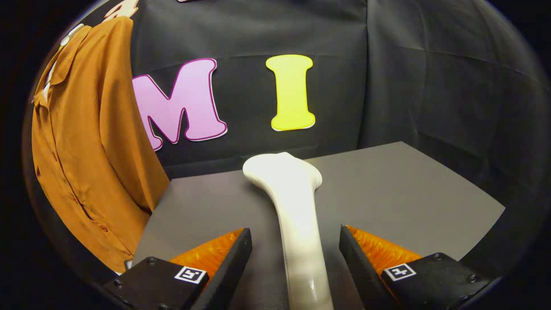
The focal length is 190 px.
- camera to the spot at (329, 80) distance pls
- 65.5 cm
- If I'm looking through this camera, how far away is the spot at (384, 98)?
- 66.6 cm
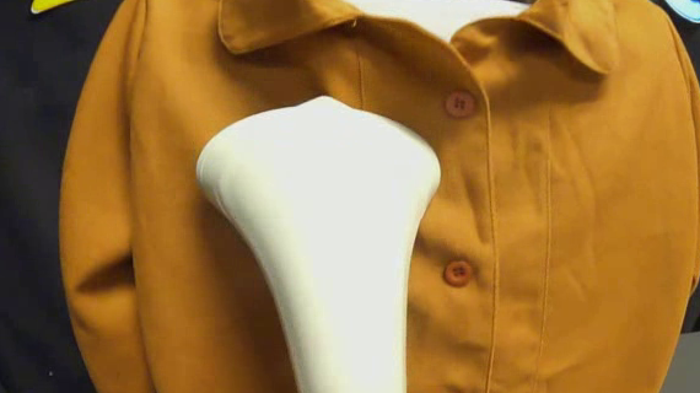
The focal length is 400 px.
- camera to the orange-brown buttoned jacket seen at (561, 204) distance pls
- 20.3 cm
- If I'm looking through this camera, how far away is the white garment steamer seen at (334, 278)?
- 12.1 cm
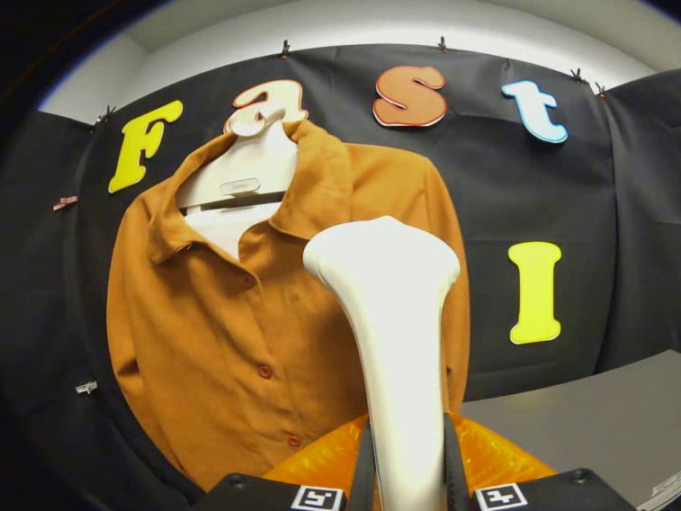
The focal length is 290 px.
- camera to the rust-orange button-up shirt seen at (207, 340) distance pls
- 27.5 cm
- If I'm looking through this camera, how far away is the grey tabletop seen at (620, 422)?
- 18.4 cm
